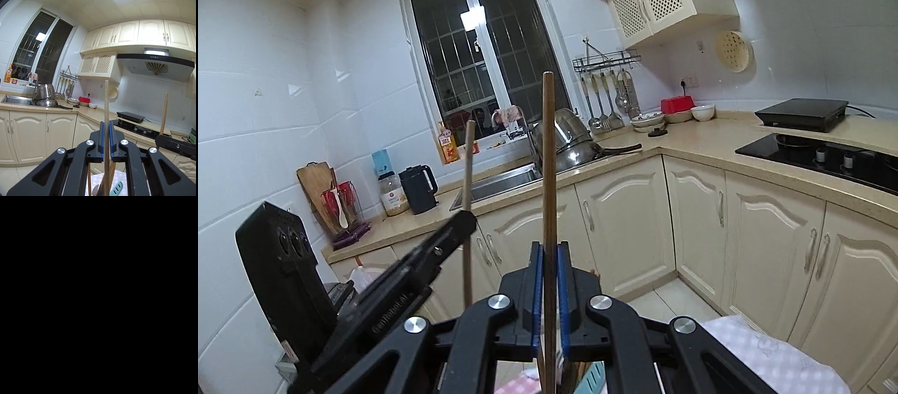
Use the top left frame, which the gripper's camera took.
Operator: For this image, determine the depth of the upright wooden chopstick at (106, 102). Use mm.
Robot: 138 millimeters
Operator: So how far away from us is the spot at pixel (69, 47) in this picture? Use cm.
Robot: 146.8 centimeters
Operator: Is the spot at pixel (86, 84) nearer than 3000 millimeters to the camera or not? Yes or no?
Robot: Yes
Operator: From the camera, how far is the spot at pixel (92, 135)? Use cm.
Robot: 9.4 centimeters
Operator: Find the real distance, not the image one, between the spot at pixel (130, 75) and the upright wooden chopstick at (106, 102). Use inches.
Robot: 55.6 inches
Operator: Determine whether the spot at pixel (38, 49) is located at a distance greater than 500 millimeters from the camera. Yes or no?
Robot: Yes
